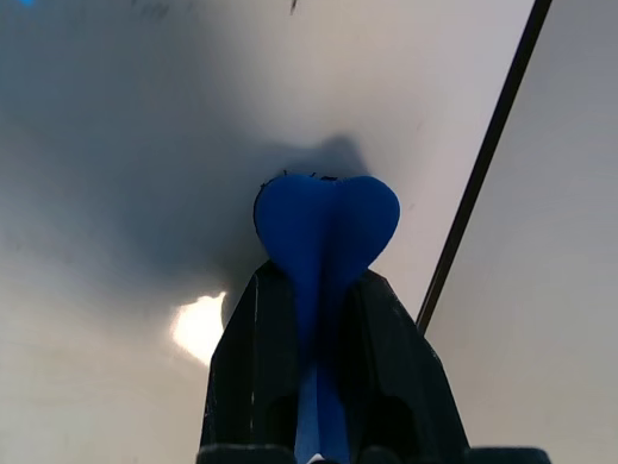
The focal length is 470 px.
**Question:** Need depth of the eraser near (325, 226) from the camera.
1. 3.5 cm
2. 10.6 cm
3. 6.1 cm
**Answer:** 2

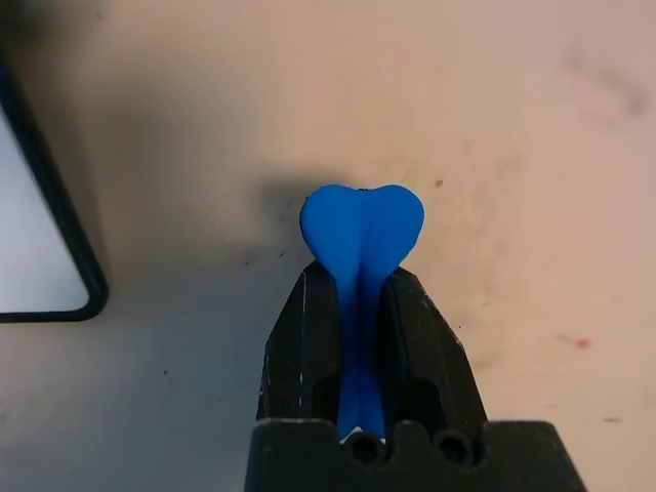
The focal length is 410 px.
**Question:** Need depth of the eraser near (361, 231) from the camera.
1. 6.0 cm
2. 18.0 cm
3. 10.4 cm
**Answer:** 3

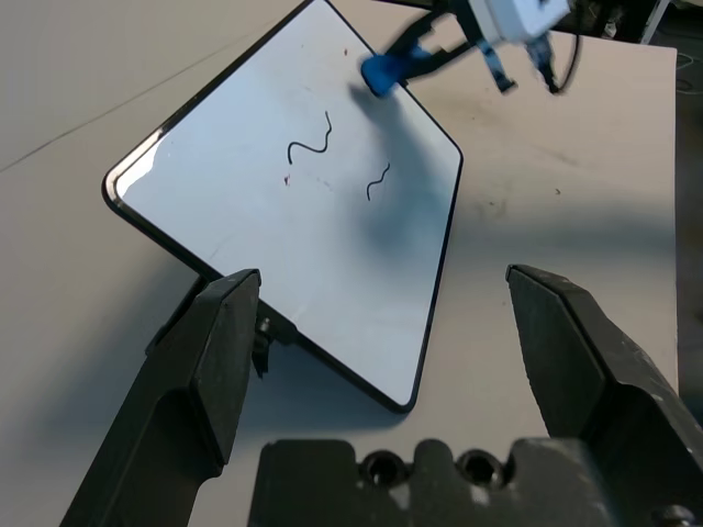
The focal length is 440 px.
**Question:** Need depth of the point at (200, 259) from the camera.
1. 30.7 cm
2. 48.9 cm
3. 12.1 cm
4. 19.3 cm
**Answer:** 4

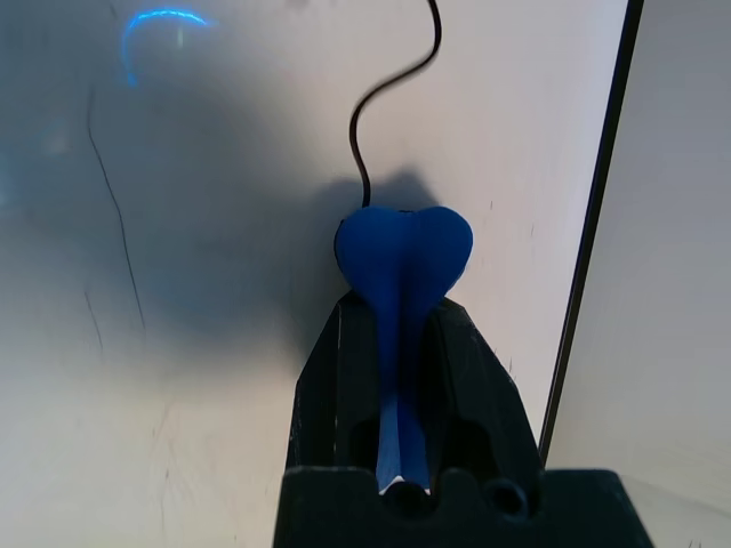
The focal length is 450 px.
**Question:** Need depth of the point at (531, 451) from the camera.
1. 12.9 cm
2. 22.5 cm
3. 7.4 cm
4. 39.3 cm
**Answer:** 3

